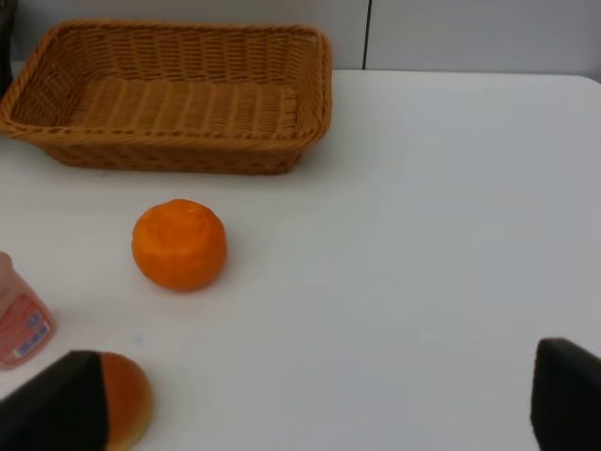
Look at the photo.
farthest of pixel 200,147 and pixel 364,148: pixel 364,148
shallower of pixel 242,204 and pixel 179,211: pixel 179,211
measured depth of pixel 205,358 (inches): 16.5
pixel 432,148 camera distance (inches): 22.5
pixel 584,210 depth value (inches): 20.3
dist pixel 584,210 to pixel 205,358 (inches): 14.1
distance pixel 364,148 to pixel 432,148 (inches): 2.7
